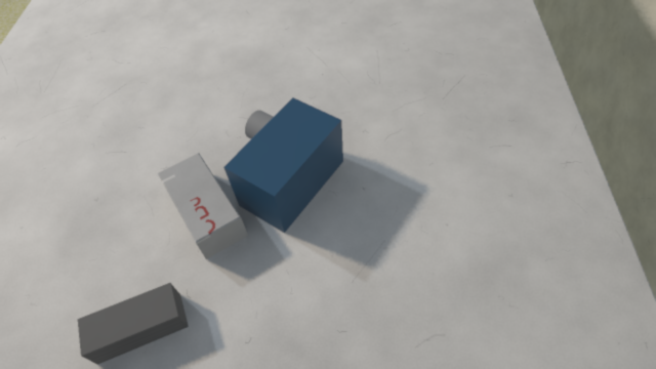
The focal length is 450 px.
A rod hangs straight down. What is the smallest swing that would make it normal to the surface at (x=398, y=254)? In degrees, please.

0 degrees.

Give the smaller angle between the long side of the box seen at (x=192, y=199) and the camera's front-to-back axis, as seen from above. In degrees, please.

29 degrees.

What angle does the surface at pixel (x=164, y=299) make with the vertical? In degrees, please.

90 degrees.

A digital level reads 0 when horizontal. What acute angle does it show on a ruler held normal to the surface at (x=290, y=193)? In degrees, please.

0 degrees.

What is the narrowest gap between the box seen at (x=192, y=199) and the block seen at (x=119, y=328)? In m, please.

0.025 m.

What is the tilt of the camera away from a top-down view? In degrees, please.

35 degrees.

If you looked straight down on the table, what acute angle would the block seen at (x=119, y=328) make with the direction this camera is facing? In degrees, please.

71 degrees.

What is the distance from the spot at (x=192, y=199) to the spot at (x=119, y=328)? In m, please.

0.083 m.

